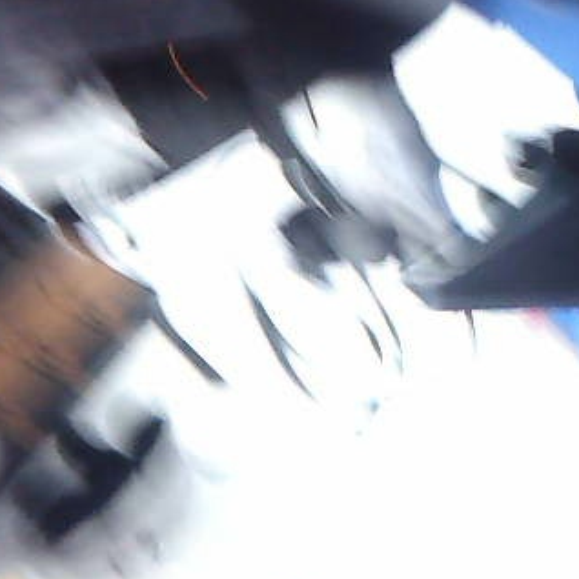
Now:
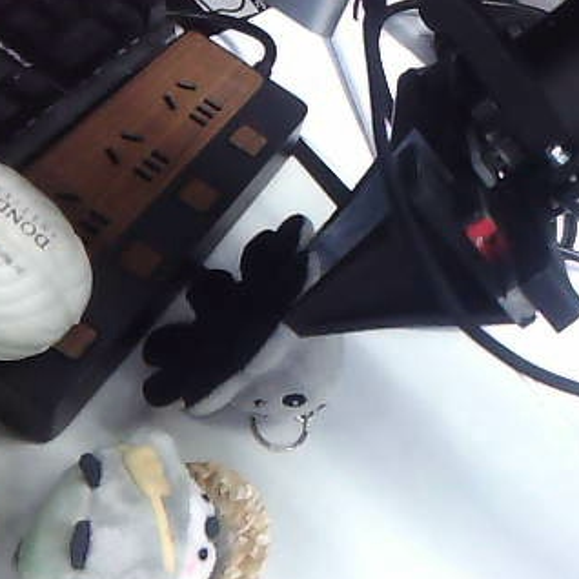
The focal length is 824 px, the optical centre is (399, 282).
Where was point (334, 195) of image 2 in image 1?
[204, 372]
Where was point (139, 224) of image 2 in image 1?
[35, 406]
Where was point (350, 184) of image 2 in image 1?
[219, 362]
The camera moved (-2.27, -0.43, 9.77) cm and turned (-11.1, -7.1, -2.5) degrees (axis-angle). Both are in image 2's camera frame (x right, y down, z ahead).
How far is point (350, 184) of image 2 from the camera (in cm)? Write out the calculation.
Same point in image 1: (219, 362)
Lens distortion: small
Corrected for the turn = (219, 362) rotated by (11.1, 7.1, 2.5) degrees = (324, 196)
Shift in x = 324 - 350 = -26 px
Pixels from centre = 324 - 399 = -75 px
Depth = (focal length * move right - pixels from centre * move ahead) / shift = (824 * (-2.27) - (-75) * 9.77) / (-26) = (-1870.48 - (-732.75)) / (-26) = -1137.73 / (-26) = 43.8 cm
